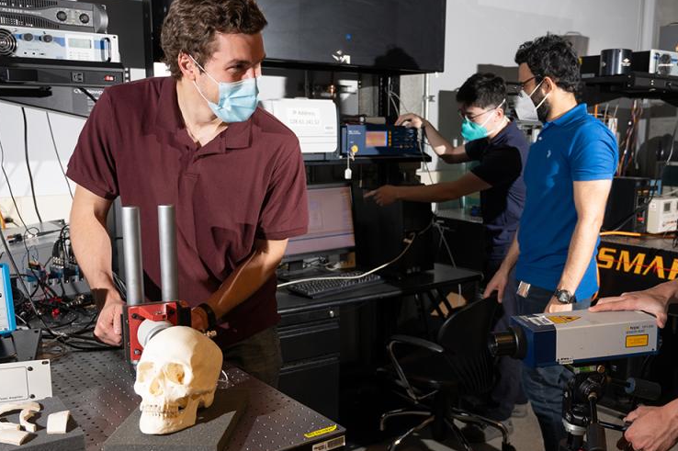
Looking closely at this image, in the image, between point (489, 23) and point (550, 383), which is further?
point (489, 23)

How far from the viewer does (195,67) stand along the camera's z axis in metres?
1.64

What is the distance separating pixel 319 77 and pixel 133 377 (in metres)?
2.27

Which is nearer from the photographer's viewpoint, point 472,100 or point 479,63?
point 472,100

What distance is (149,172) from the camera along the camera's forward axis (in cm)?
163

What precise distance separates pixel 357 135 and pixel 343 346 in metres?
1.18

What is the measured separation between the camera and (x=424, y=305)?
3.53 m

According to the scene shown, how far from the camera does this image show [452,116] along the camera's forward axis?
4.04 meters

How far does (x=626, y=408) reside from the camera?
10.5 feet

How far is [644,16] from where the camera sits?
513 centimetres

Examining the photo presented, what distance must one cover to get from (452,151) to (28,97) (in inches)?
76.8

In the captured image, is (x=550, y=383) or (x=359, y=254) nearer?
(x=550, y=383)

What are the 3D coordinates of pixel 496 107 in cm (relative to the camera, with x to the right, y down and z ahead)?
(72, -54, 314)

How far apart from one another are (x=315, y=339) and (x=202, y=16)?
1.40 metres

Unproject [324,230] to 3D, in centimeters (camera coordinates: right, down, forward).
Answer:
(-6, 2, 305)

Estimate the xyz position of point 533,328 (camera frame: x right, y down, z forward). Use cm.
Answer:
(35, 18, 120)

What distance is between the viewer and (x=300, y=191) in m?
1.73

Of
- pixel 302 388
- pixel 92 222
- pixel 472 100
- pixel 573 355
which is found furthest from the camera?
pixel 472 100

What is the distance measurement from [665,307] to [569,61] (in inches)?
45.9

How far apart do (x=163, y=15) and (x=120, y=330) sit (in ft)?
5.48

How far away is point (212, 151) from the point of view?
1630mm

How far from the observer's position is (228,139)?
65.1 inches

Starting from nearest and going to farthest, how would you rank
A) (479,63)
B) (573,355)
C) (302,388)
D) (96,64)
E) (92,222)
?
(573,355)
(92,222)
(96,64)
(302,388)
(479,63)
